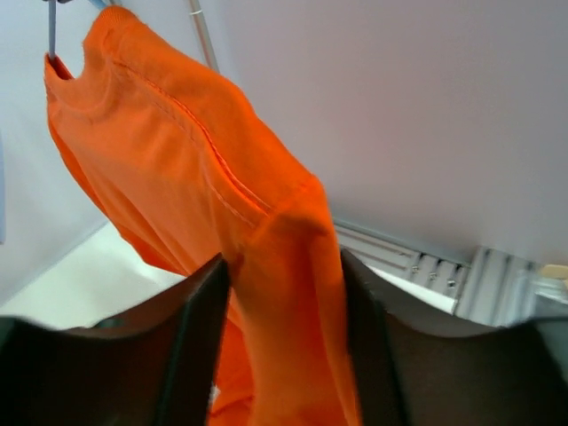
Query: depth from camera for the spot at pixel 424,393
Tell me briefly.
Result: I'd estimate 62 mm.
Query: The spot at pixel 274,242 — depth? Tell me briefly.
Result: I'd say 112 mm.
Query: quick q: the spot at pixel 541,69 farther from cam than the spot at pixel 265,289? Reply YES or NO.
Result: YES
Query: Can you tell how far the spot at pixel 405,364 is from the camera? Tell me briefly.
Result: 68 mm, roughly.
Query: The spot at pixel 341,230: more than 800 mm from the lens or not? Reply YES or NO.
Result: NO
Query: Could you estimate how far the spot at pixel 382,19 is from the camera? Tell me briefly.
Result: Maybe 424 mm.
